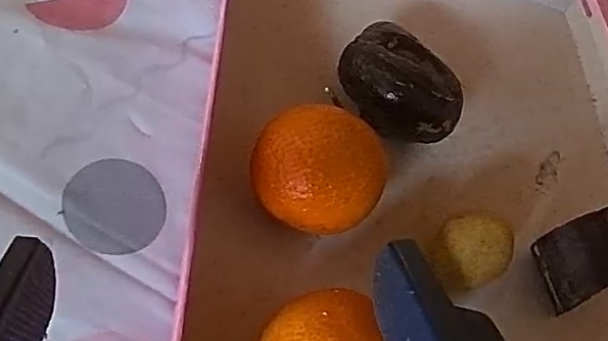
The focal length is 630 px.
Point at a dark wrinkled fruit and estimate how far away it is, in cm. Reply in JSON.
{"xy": [401, 87], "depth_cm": 19.1}
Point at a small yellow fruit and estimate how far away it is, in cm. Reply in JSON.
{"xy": [469, 253], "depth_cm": 17.3}
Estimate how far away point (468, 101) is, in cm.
23.8
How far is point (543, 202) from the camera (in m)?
0.216
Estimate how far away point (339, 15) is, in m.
0.250
